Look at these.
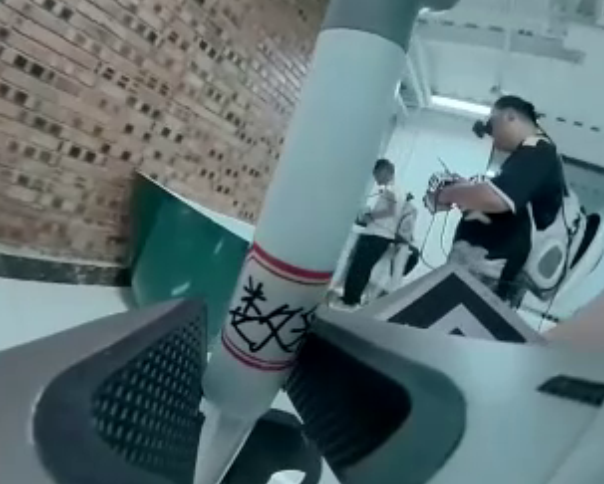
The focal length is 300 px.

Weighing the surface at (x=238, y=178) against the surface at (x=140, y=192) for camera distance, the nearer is the surface at (x=140, y=192).
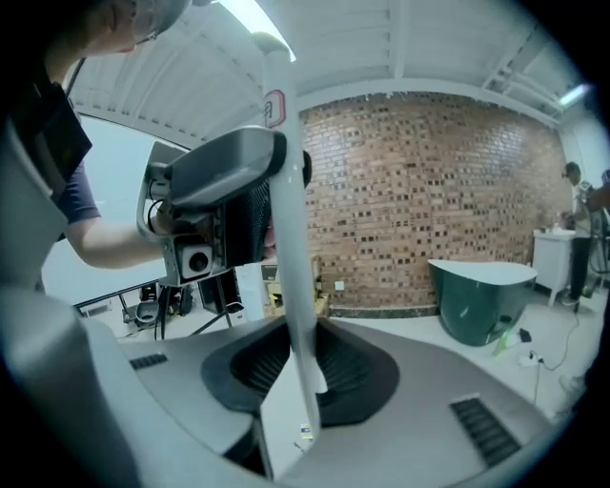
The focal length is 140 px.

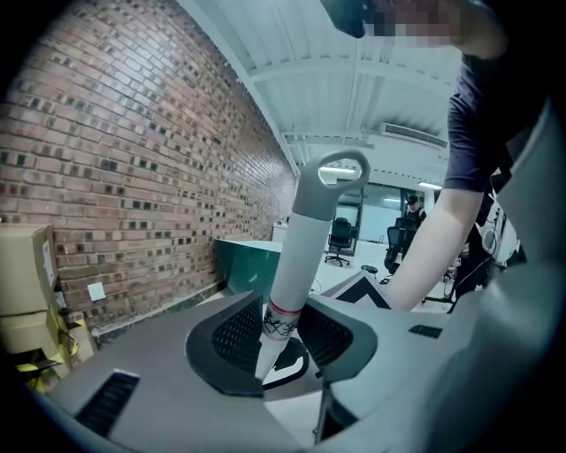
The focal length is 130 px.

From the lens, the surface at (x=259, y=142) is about 182 cm away.
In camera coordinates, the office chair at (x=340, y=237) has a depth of 367 cm.
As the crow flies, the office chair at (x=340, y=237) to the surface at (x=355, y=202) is 182 cm.
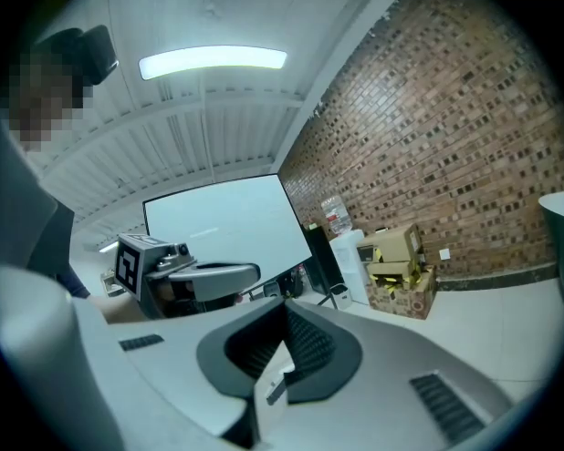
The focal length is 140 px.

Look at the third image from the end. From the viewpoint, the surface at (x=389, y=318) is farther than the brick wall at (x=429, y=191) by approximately 24 cm.
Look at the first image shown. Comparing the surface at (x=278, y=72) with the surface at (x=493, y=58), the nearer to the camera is the surface at (x=278, y=72).
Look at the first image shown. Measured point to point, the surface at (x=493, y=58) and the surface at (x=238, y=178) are 299 cm apart.
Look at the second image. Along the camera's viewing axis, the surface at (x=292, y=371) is 87 cm out.
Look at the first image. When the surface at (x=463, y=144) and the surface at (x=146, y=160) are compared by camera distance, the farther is the surface at (x=463, y=144).
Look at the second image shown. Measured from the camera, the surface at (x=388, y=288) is 133 cm away.
